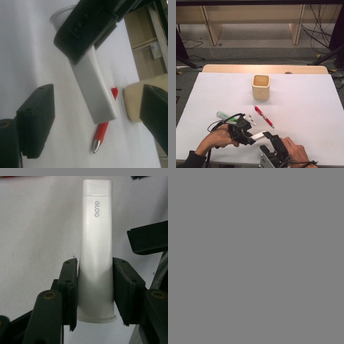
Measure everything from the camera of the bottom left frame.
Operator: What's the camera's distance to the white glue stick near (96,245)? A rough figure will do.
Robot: 8 centimetres
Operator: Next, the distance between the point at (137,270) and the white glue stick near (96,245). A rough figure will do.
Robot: 10 centimetres
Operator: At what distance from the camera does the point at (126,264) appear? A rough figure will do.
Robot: 8 centimetres
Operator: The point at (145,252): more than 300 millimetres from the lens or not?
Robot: no
